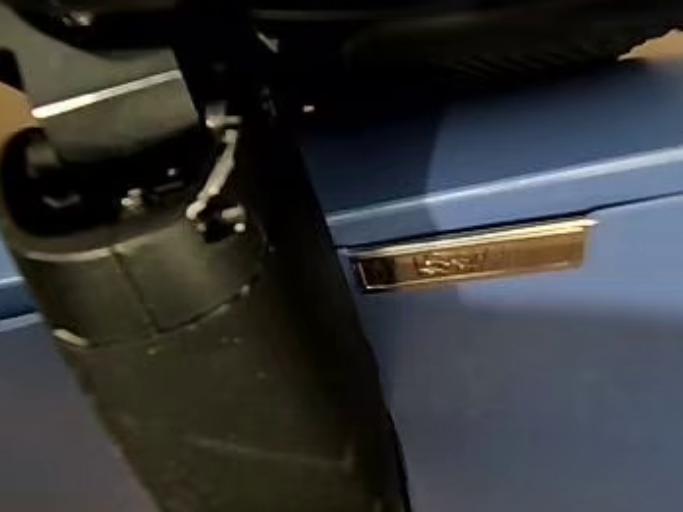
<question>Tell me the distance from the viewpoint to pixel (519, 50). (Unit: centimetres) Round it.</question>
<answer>That's 7 centimetres.</answer>
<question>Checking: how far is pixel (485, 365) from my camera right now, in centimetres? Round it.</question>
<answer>It's about 10 centimetres away.</answer>
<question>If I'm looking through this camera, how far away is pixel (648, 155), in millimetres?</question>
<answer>That's 73 millimetres.</answer>
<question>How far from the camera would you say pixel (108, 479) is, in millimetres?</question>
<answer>It's roughly 129 millimetres from the lens.</answer>
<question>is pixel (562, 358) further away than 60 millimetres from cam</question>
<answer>Yes.</answer>
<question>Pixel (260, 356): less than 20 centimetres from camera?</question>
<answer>Yes.</answer>
